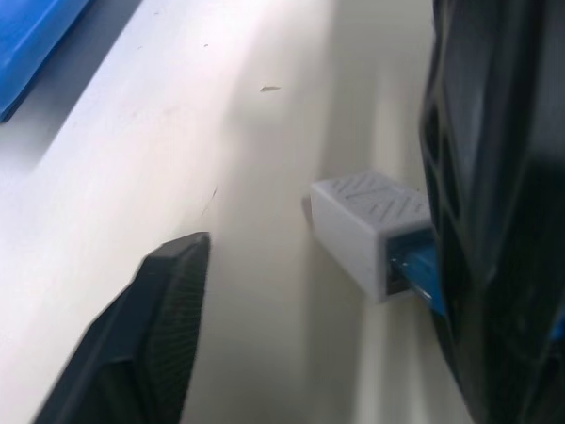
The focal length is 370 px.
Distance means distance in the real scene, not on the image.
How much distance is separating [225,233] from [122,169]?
40 mm

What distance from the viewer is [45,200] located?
0.111 metres

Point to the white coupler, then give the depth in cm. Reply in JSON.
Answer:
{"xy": [368, 231], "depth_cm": 8.0}

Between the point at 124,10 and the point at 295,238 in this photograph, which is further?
the point at 124,10

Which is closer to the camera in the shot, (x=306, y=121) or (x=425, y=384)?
(x=425, y=384)

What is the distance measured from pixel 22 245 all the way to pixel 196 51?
8.9 centimetres

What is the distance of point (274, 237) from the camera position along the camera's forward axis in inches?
4.09

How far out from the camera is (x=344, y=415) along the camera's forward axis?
3.23 inches

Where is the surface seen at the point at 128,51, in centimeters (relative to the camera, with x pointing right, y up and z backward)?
(-5.8, 6.1, -13.9)

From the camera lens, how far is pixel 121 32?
14.4 cm

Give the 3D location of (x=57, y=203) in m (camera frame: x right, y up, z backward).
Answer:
(-0.067, 0.003, -0.110)

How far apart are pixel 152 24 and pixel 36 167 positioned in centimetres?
7.2

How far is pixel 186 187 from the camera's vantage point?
0.113 m

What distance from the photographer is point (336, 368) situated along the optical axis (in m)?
0.086

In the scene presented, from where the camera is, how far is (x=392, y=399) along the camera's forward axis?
0.084 m

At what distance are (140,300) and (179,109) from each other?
0.260 ft

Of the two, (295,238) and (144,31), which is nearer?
(295,238)

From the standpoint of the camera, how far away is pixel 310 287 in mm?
96
